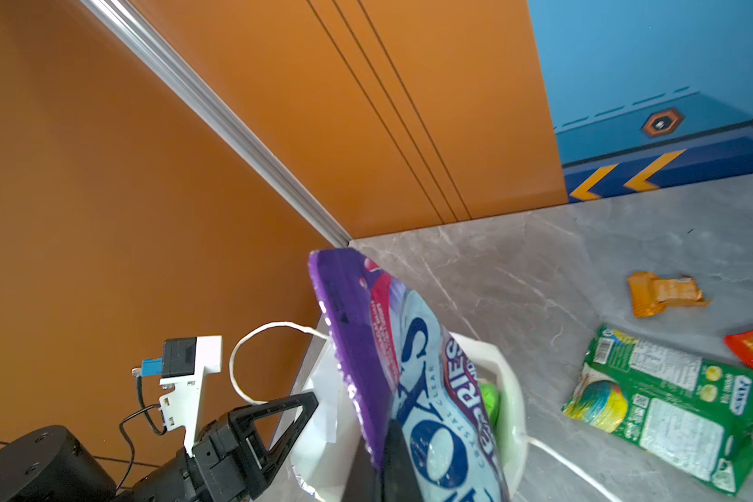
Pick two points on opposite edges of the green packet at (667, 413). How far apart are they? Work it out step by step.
Real size: about 12.1 cm
Opposite edges: (651, 452), (692, 355)
Size in the image = sqrt((692 - 651)^2 + (452 - 355)^2) = 105 px
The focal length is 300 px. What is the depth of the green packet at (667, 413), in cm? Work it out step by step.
Depth = focal length * real size / size in the image = 300 * 12.1 / 105 = 34.6 cm
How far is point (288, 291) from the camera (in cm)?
81.7
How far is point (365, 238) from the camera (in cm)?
93.9
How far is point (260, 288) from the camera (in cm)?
75.4
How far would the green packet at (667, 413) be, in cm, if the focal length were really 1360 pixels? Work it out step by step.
Depth = focal length * real size / size in the image = 1360 * 12.1 / 105 = 156.7 cm
